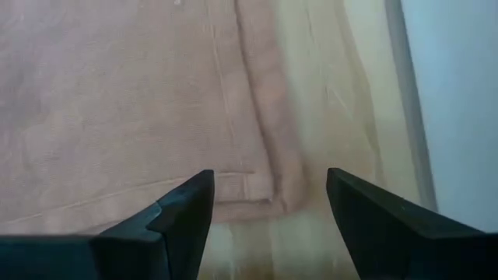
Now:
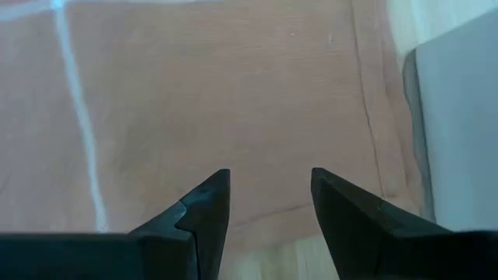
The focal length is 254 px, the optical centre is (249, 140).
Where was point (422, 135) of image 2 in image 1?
[412, 70]
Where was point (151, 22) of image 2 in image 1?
out of view
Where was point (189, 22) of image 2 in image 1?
out of view
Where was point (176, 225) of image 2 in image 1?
on the gripper
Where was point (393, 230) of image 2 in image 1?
on the gripper
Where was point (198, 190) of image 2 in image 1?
on the gripper
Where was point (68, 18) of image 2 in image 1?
out of view
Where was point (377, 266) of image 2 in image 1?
on the gripper
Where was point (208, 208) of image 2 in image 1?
on the gripper
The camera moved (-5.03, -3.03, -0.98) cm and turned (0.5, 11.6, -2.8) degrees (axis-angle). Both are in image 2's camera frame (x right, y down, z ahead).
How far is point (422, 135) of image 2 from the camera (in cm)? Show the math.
Match in image 1: (412, 70)
Lens distortion: small
With the camera's turn undone = (412, 70) rotated by (-0.5, -11.6, 2.8) degrees = (349, 85)
Disparity in x = 349 - 422 = -73 px
Pixels from centre = 349 - 249 = 100 px
Depth = (focal length * move right - pixels from centre * move ahead) / disparity = (254 * (-5.03) - 100 * (-0.98)) / (-73) = (-1277.62 - (-98)) / (-73) = -1179.62 / (-73) = 16.2 cm
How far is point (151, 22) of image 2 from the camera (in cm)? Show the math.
Match in image 1: out of view, so can't triangulate
Depth ≈ 14.1 cm
